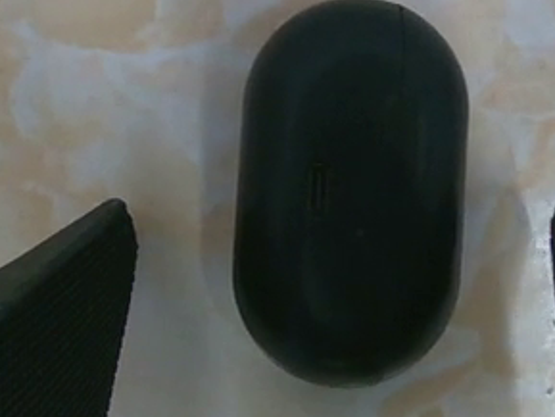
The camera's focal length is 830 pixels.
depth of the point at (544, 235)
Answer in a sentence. The point at (544, 235) lies at roughly 0.159 metres from the camera.
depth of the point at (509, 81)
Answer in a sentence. The point at (509, 81) lies at roughly 0.157 metres from the camera.
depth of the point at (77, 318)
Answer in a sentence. The point at (77, 318) lies at roughly 0.121 metres from the camera.
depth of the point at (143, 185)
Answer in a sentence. The point at (143, 185) lies at roughly 0.157 metres from the camera.
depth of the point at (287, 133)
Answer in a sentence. The point at (287, 133) lies at roughly 0.138 metres from the camera.
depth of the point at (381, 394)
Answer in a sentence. The point at (381, 394) lies at roughly 0.160 metres from the camera.
